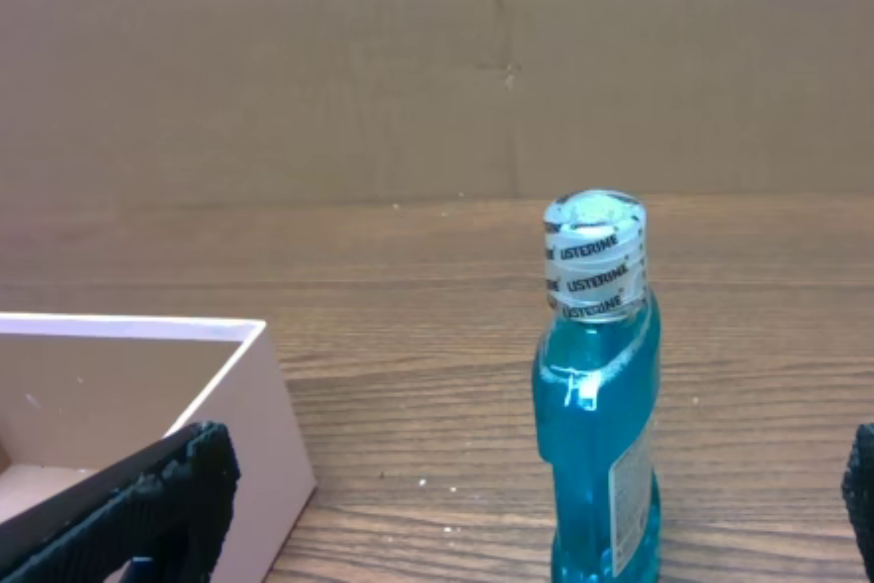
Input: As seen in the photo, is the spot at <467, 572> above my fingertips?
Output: No.
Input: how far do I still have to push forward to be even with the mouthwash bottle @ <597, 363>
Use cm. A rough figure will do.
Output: Close to 9 centimetres.
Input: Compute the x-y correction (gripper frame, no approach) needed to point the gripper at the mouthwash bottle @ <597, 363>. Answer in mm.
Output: It's 19 millimetres to the right and 48 millimetres down.
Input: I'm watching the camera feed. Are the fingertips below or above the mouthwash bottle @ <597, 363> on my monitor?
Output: In the photo, the fingertips are below the mouthwash bottle @ <597, 363>.
